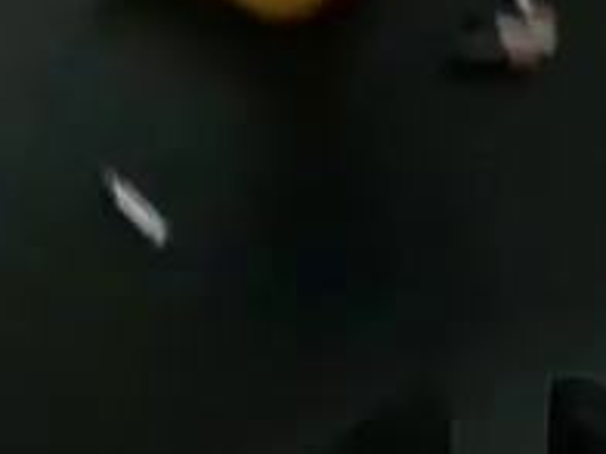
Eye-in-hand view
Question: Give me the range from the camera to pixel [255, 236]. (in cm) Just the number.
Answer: 46.8

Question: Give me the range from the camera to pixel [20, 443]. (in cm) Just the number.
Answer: 40.0

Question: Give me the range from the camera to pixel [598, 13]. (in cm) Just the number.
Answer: 58.2

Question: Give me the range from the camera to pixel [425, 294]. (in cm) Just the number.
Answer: 45.5

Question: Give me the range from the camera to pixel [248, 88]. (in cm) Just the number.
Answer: 52.2

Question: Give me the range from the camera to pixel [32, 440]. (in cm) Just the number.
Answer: 40.1

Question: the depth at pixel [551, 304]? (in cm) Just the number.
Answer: 45.7

